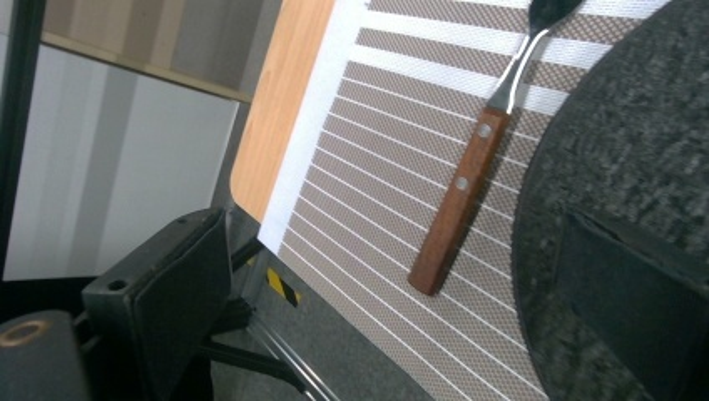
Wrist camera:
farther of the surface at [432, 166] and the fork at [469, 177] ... surface at [432, 166]
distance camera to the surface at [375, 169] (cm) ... 23
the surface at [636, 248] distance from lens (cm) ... 7
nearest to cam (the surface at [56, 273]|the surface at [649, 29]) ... surface at [649, 29]
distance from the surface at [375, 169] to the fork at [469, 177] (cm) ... 7
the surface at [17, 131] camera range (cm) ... 71
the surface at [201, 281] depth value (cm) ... 8
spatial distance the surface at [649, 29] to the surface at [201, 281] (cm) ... 16
